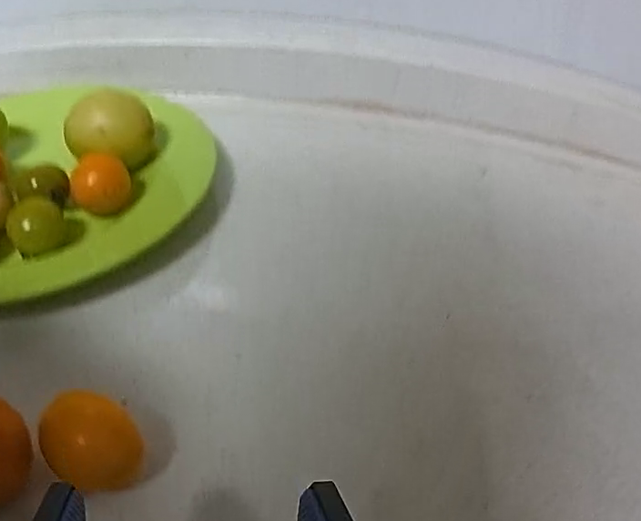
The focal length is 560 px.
Depth estimate for the spot at pixel (x=535, y=157), please. Measure in inches. about 15.8 inches
Depth estimate for the spot at pixel (x=237, y=485), please. Measure in inches. about 7.1 inches
Depth estimate for the spot at pixel (x=554, y=169), please. Measure in inches. about 15.4 inches
Depth estimate for the spot at pixel (x=220, y=171), please. Measure in inches. about 13.0 inches
Depth estimate for the spot at pixel (x=440, y=494), please. Measure in inches. about 7.4 inches
Depth estimate for the spot at pixel (x=25, y=466), please. Measure in inches. about 6.1 inches
